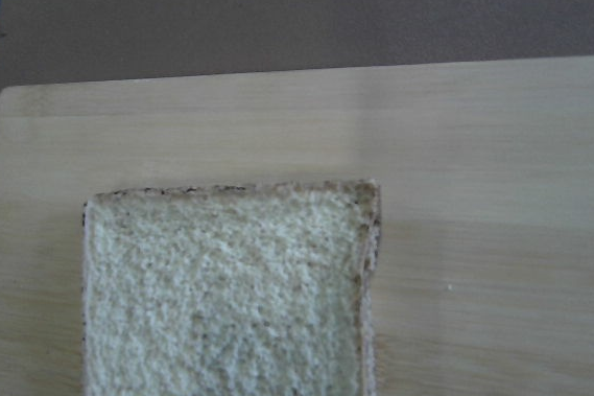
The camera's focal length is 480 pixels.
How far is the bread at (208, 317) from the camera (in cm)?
17.9
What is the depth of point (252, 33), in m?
0.20
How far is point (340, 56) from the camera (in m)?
0.19
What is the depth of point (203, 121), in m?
0.19
